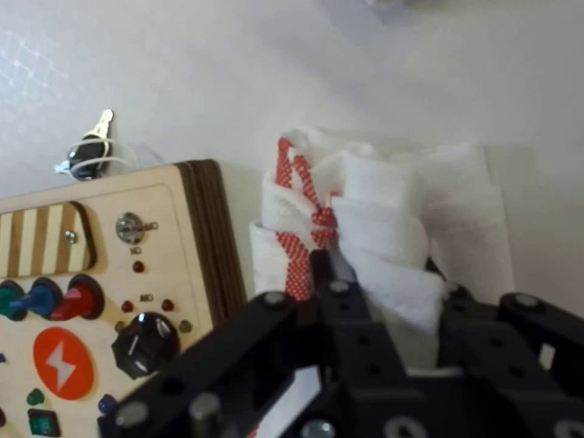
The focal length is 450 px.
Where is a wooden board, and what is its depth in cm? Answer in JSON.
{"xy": [173, 195], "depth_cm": 18.4}
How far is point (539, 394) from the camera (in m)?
0.082
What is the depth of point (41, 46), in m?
0.236
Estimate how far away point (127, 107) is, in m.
0.220
